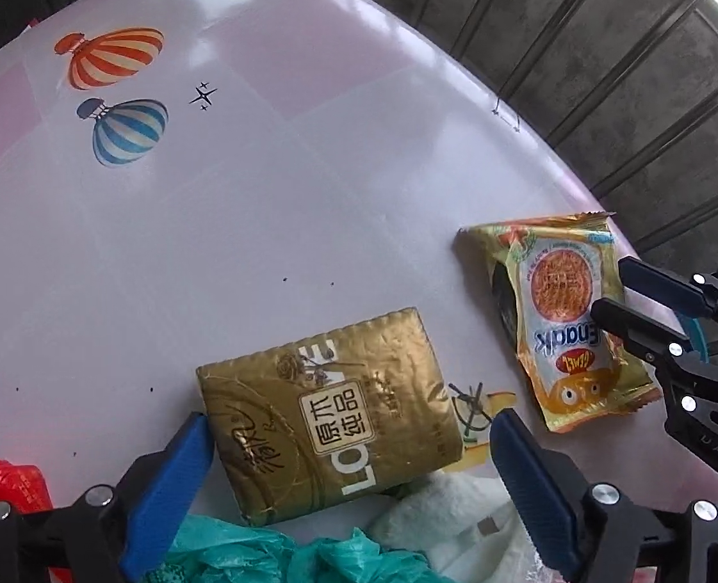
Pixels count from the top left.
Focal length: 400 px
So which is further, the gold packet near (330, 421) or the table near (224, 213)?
The table
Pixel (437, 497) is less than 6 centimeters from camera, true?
No
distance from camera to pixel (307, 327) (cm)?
14.4 centimeters
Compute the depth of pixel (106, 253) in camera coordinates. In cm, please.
13.6 centimeters
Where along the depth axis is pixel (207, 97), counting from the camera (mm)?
167 millimeters
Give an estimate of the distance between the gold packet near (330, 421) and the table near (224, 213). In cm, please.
9.3 centimeters
